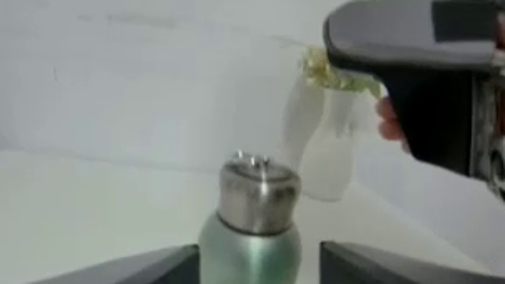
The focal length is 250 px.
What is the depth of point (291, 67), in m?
0.513
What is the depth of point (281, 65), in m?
0.508
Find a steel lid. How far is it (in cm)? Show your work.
Position in the image: (258, 191)
Edge pixels: (219, 186), (294, 205)
Span in pixels = √((294 - 219)² + (205 - 186)²) = 77 px
Physical span ≈ 4.4 cm
Depth = focal length · physical span / span in pixels = 250 · 4.4 / 77 = 14.3 cm
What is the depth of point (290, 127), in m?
0.533
